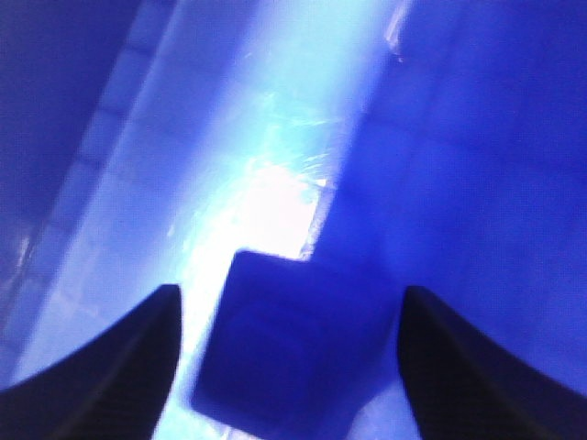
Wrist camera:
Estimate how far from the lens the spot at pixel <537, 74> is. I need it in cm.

approximately 18.8 centimetres

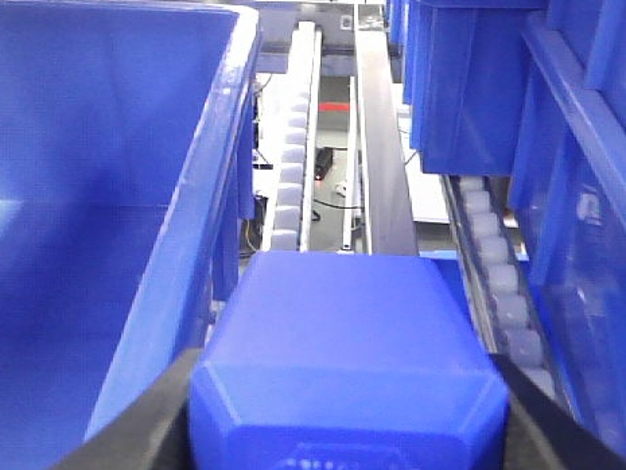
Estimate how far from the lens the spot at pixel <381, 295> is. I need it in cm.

approximately 12.8 centimetres

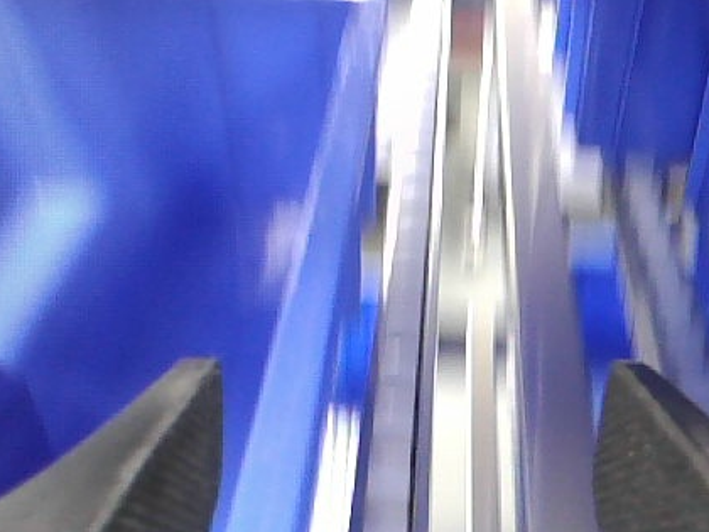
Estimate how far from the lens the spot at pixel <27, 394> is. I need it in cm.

approximately 40.7 centimetres

